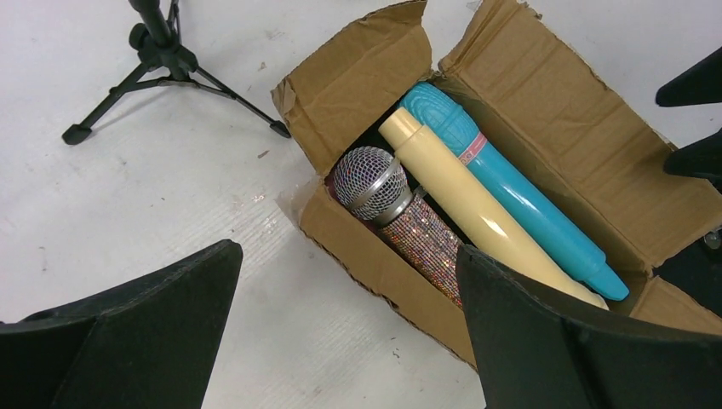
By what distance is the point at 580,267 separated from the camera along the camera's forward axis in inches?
11.07

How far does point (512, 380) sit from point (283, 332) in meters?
0.285

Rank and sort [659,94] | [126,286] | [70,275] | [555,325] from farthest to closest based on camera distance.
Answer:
[70,275] → [659,94] → [126,286] → [555,325]

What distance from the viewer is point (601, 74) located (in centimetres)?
47.5

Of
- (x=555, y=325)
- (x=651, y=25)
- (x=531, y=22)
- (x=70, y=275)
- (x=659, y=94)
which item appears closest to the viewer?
(x=555, y=325)

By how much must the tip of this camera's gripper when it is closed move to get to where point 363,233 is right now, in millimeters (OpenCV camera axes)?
(8, -2, 70)

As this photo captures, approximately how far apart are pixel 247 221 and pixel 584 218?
29.2 cm

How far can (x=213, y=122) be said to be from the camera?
356 millimetres

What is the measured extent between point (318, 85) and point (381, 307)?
0.776ft

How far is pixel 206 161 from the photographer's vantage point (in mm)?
350

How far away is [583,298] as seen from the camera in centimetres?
25.7

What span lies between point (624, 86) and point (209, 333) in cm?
57.7

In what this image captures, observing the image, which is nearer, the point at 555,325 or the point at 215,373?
the point at 555,325

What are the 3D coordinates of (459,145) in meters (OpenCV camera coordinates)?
(0.074, -0.047, 0.272)

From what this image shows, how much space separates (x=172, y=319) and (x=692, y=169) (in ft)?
0.951

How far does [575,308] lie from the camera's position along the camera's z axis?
8.2 cm

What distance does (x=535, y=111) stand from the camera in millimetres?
264

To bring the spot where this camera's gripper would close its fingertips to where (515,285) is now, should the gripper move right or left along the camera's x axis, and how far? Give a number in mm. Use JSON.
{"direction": "right", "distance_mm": 46}

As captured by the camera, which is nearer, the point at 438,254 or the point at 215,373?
the point at 438,254

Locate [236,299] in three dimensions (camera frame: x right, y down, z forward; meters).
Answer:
(-0.114, 0.084, 0.340)

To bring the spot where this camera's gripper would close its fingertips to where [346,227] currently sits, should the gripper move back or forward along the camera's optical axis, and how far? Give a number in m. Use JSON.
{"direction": "forward", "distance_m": 0.064}

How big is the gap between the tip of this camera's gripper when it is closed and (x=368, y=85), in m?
0.129

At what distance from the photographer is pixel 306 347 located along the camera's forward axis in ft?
1.146

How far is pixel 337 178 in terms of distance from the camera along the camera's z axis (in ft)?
0.823

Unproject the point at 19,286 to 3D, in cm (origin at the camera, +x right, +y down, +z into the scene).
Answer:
(-28.3, 6.4, 30.3)

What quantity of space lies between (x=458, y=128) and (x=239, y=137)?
0.210 metres
